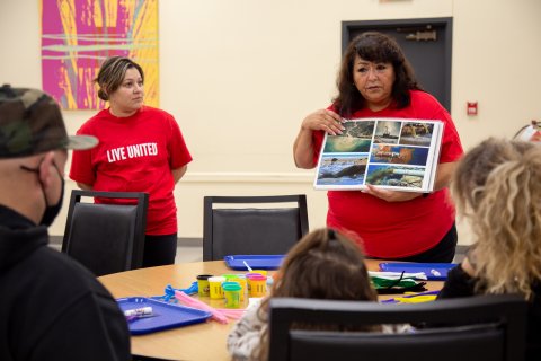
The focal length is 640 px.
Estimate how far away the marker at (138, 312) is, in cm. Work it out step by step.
Edges: (124, 315), (152, 309)
Real size across the line of sight ≈ 7.7 cm
Size in the image = √((152 - 124)² + (315 - 309)²) = 29 px
Distance from the camera = focal length × real size / size in the image = 640 × 7.7 / 29 = 169.9 cm
